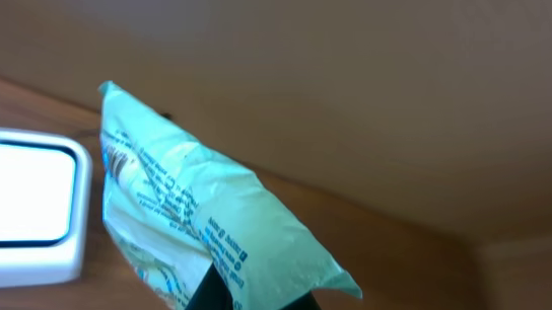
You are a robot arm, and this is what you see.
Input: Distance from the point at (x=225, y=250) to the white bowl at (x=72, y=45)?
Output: No white bowl in view, so I can't say.
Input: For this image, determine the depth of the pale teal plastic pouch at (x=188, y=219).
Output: Looks like 9 cm.
